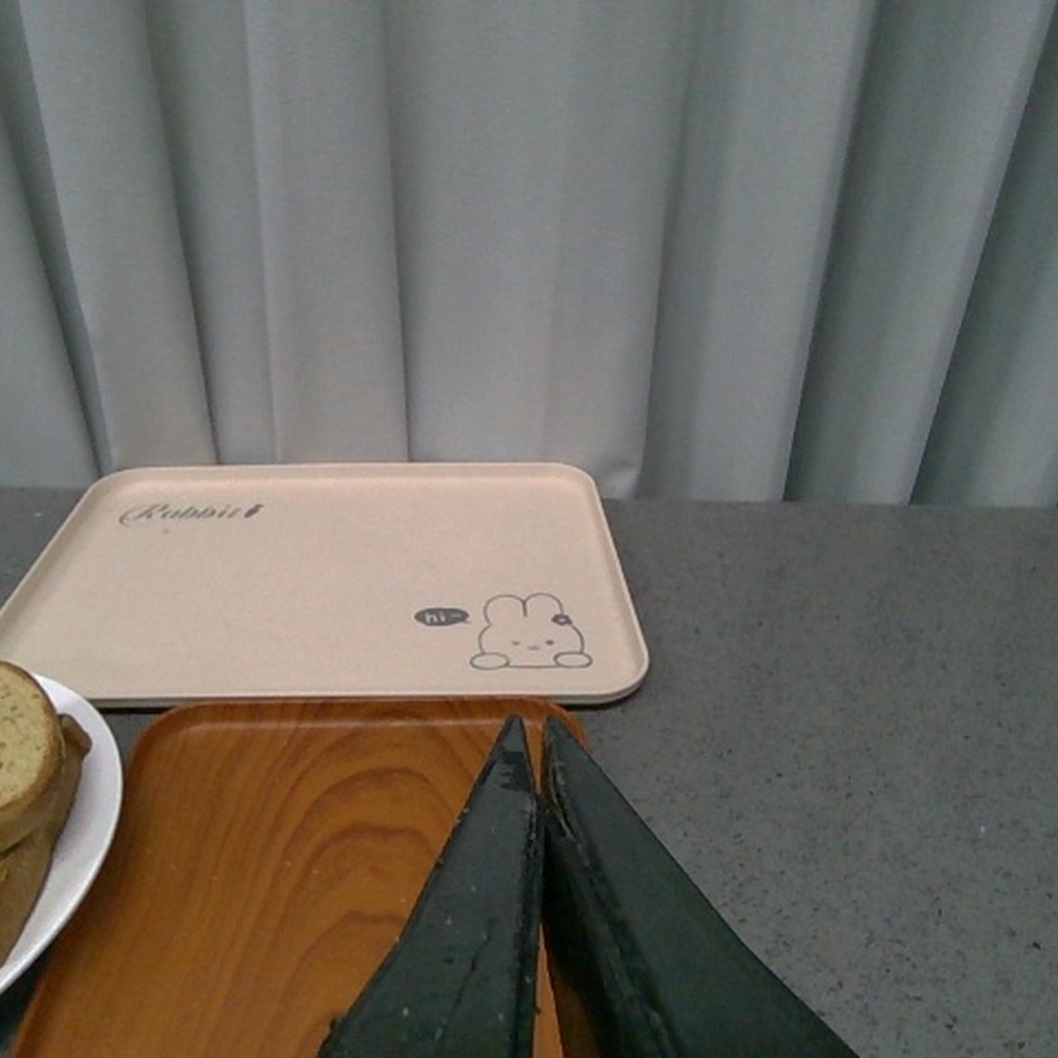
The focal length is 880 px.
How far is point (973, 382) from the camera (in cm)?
62.3
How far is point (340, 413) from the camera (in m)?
0.640
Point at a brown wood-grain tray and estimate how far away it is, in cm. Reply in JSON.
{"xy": [287, 825], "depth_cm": 39.1}
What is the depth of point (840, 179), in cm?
54.1
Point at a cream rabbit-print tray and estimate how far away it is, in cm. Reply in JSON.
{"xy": [344, 578], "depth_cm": 56.2}
